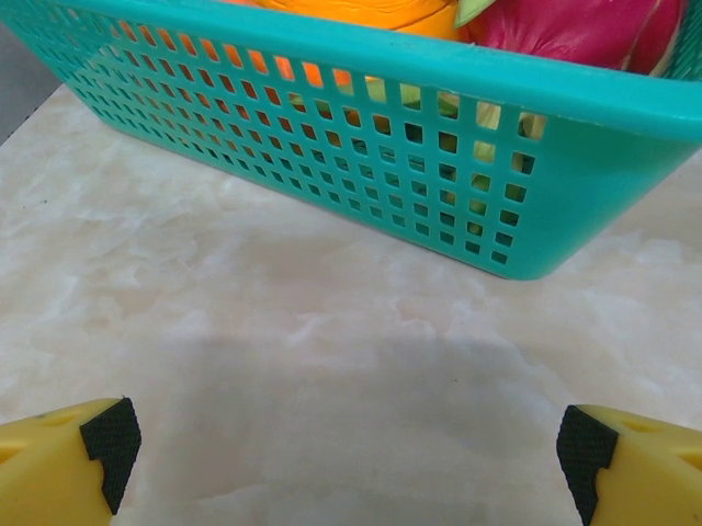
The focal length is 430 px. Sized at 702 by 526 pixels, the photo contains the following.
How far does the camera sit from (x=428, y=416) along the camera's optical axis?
149 millimetres

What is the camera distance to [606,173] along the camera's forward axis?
0.340 feet

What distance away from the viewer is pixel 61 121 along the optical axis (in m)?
0.295

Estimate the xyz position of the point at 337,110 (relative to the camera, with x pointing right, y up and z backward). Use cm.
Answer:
(-0.2, 4.9, -13.4)

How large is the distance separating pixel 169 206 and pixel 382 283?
0.124 metres

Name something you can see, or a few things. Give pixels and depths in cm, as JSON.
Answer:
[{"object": "teal basket", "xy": [548, 208], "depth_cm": 12.4}]

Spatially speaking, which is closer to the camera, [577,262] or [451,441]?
[451,441]

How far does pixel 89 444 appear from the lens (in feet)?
0.261

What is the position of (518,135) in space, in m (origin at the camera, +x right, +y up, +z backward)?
(0.043, 0.033, -0.106)

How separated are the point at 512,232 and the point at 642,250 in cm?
8.2

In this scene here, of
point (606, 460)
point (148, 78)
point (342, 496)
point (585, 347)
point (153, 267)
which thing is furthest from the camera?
point (153, 267)

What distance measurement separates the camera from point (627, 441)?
0.074m

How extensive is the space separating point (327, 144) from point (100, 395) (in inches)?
5.07

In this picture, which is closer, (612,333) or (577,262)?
(612,333)

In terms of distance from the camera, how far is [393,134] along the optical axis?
0.429ft

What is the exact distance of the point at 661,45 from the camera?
0.537 feet

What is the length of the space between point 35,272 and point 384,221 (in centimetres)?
17.1

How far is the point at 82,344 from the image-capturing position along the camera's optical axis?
0.591 feet
